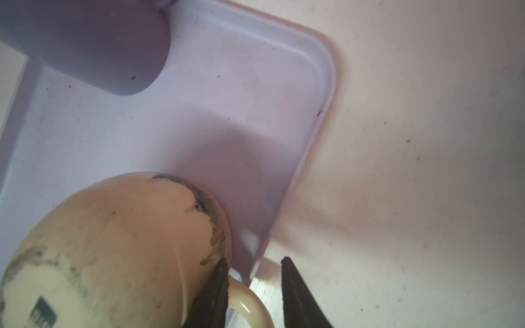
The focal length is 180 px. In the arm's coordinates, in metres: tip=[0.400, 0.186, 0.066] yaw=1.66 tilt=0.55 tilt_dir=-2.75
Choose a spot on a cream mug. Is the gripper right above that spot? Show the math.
Cream mug: pixel (113, 263)
Where the gripper would land: (260, 236)
Offset right in the picture ≈ -0.043 m
Offset up in the picture ≈ 0.016 m, ignoring height (the point only appears below the landing spot because of the viewpoint)
Picture right, in the arm's axes = (cos(yaw), sin(yaw)) = (cos(1.66), sin(1.66)) = (-0.089, 0.996)
Picture up, in the arm's axes = (-sin(yaw), cos(yaw)) = (-0.996, -0.089)
Move = offset right × picture right + offset up × picture up = -0.043 × (-0.089, 0.996) + 0.016 × (-0.996, -0.089) = (-0.012, -0.044) m
Target = tip + move = (0.400, 0.186) + (-0.012, -0.044) = (0.388, 0.142) m
Length of the move = √((-0.012)² + (-0.044)²) = 0.046 m
Lined up (within 0.02 m)? 0.046 ≥ 0.02, so no
